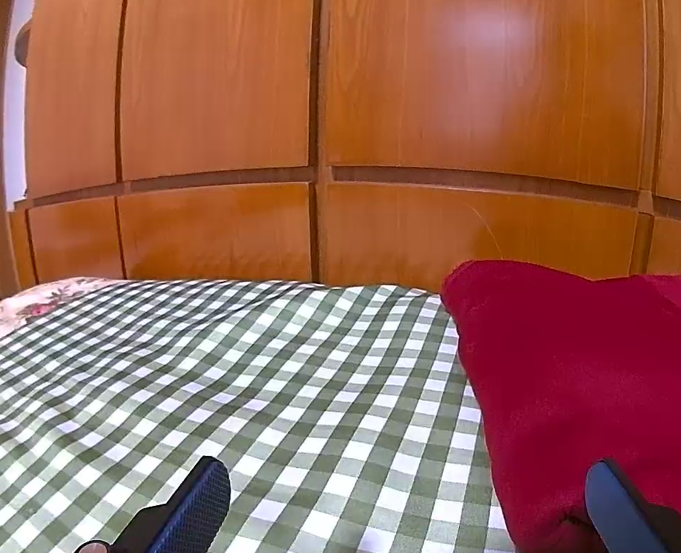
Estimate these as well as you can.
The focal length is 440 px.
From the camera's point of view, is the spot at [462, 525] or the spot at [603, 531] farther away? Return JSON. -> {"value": "spot at [462, 525]"}
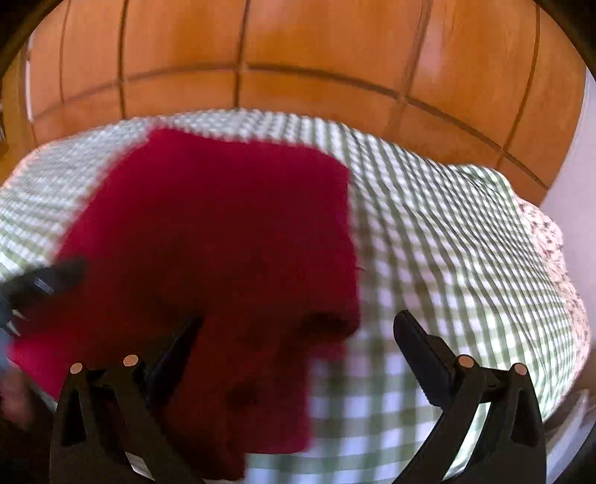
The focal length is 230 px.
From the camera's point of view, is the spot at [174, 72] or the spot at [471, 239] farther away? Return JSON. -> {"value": "spot at [174, 72]"}
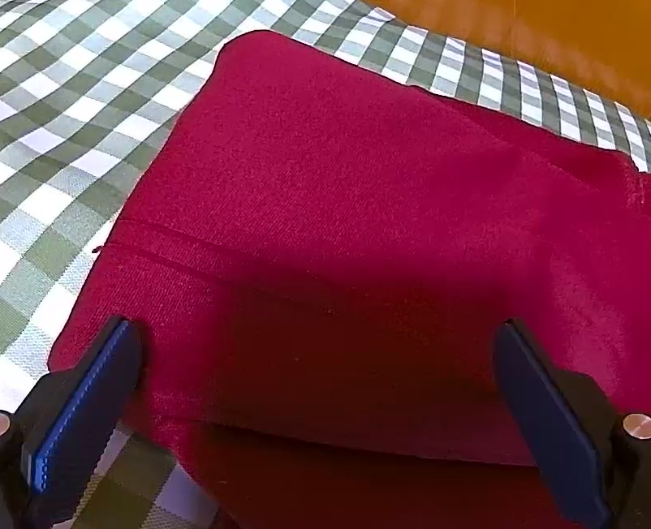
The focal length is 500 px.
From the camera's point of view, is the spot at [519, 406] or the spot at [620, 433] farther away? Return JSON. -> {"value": "spot at [519, 406]"}
